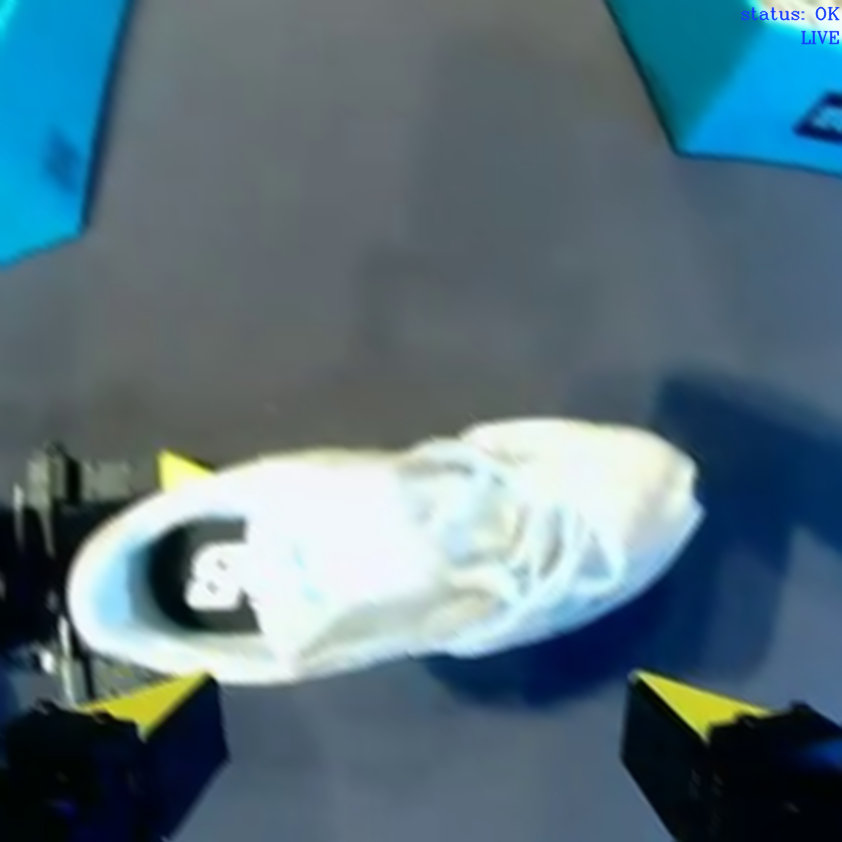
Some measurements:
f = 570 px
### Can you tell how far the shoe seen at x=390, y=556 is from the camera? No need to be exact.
Roughly 21 cm from the viewpoint.

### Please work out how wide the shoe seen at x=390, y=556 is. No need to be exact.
Probably around 8 cm.

